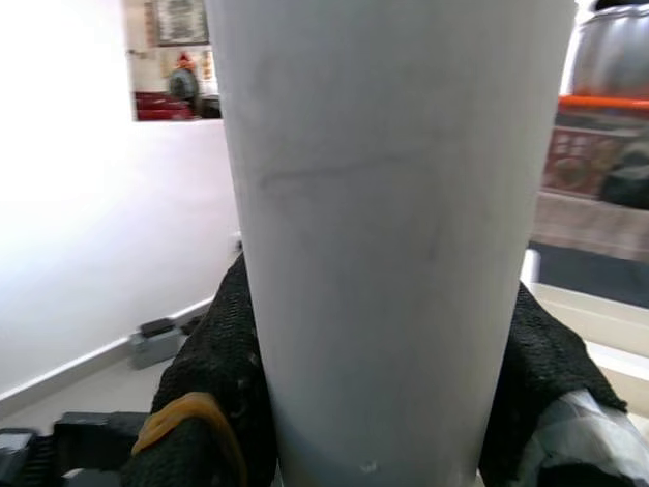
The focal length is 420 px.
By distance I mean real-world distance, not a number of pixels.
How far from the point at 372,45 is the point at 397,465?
5.4 centimetres

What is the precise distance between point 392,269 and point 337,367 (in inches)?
0.59

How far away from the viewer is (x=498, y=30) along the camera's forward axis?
0.046 meters

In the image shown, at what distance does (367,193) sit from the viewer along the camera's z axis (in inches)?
2.13

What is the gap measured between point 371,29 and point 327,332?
0.125ft

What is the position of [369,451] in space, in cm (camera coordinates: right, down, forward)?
(0.6, 2.8, 5.6)

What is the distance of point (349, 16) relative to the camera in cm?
4.5

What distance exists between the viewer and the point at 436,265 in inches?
2.26

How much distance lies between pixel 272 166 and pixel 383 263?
20mm

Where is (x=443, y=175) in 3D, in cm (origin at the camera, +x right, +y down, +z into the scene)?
(1.5, -0.9, 5.3)

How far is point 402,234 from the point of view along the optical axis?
5.6 centimetres

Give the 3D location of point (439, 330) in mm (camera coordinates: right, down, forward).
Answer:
(16, 12, 59)

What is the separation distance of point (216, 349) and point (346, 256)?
0.077 feet

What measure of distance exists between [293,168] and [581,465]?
0.057m

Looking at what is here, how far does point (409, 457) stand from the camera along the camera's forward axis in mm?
57

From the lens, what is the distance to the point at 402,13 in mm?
45

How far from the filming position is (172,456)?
0.056 meters

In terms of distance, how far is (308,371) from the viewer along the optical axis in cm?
5.6
